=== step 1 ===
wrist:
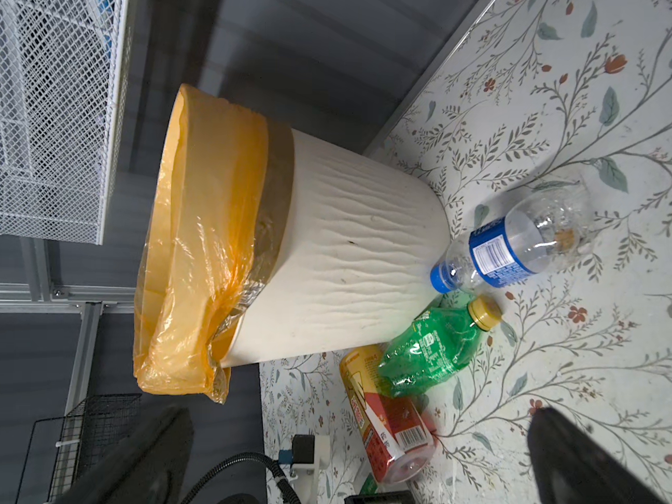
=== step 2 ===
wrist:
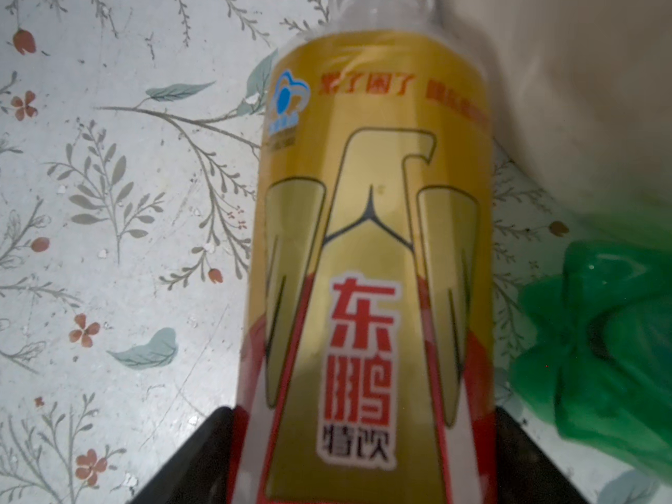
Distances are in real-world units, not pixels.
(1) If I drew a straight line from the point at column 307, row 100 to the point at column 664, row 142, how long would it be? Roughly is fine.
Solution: 75mm
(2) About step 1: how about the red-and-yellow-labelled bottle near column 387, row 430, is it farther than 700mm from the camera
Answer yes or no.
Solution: no
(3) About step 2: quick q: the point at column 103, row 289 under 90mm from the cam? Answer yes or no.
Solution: no
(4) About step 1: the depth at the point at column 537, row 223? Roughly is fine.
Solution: 269mm
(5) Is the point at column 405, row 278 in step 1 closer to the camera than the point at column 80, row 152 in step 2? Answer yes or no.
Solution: no
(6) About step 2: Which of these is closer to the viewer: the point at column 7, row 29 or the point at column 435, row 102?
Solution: the point at column 435, row 102
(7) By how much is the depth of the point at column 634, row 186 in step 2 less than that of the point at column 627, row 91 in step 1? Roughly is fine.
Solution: 180mm
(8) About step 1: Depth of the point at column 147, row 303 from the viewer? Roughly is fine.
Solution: 433mm
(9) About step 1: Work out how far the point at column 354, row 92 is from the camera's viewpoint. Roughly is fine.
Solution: 519mm
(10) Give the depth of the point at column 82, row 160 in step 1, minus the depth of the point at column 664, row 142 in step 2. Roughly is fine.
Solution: 399mm
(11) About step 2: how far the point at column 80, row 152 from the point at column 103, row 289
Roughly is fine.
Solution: 54mm
